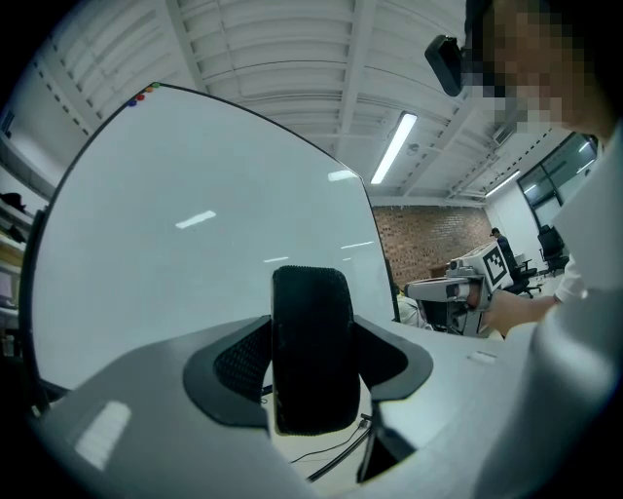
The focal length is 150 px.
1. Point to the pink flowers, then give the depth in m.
I can't spot any pink flowers.
2. Who's closer to the camera, the spot at 215,219 or the spot at 176,244? Tell me briefly.
The spot at 176,244 is in front.
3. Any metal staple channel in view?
Nope
